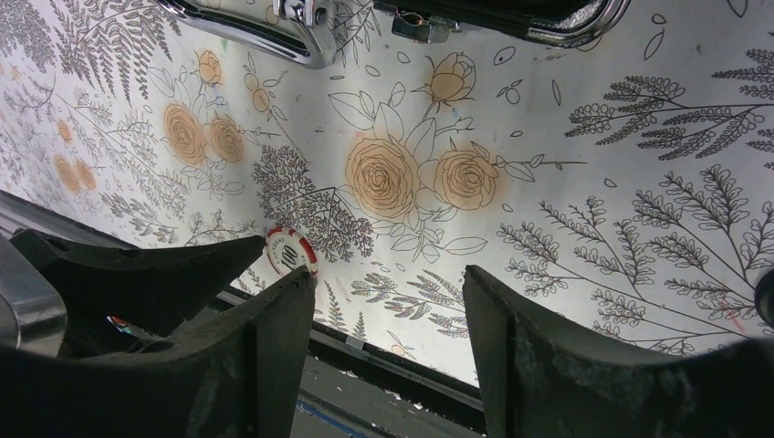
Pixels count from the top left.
I need to know whether the silver handle @ <310, 50> is less than 0.043 m from the hand's fingertips.
No.

Tell me the sideways distance I'd have to cover to line up with the red-and-white chip @ <288, 248>. (Unit: m) Number only. Positive means right.
-0.062

Report the depth value at the red-and-white chip @ <288, 248>. (Unit: m) Number only.
0.242

